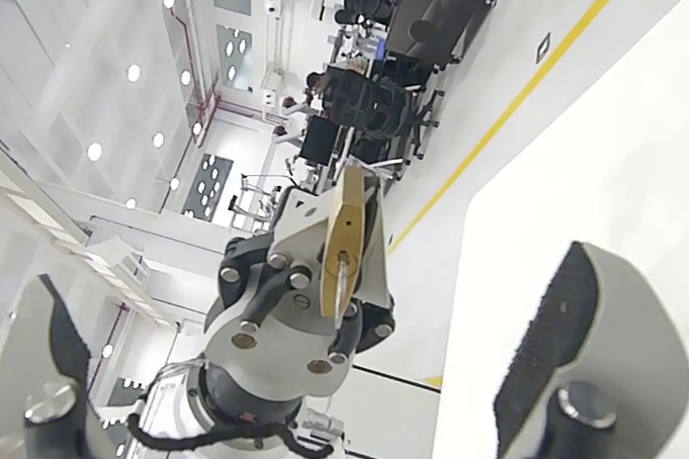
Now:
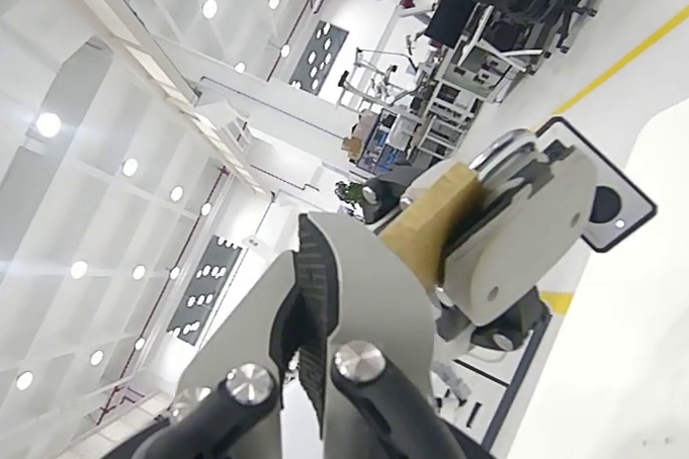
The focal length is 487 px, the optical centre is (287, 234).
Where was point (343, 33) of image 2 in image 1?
[228, 163]
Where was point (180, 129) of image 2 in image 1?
[72, 271]
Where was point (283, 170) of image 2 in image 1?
[185, 298]
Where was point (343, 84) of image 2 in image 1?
[233, 208]
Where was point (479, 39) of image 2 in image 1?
[347, 156]
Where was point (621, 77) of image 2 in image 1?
[468, 174]
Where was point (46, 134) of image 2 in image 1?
out of view
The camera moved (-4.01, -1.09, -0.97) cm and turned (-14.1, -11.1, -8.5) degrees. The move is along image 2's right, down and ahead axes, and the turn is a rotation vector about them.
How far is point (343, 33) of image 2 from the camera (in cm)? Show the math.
Same point in image 1: (228, 163)
Lens distortion: small
With the camera's turn undone = (228, 163) rotated by (14.1, 11.1, 8.5) degrees = (343, 32)
Parallax in y = 32 - 33 = -1 px, too small to triangulate
Depth by eye ≈ 740.3 cm
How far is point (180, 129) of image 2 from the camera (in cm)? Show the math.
Same point in image 1: (72, 271)
Lens distortion: too large to triangulate
Depth by eye ≈ 676.1 cm
